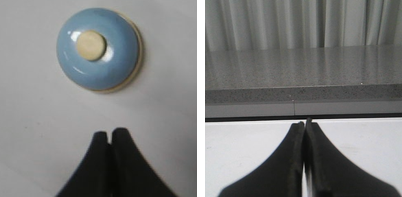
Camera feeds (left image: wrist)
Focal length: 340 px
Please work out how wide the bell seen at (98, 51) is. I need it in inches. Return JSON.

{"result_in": 2.5}

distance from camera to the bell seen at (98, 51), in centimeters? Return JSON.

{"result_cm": 23.3}

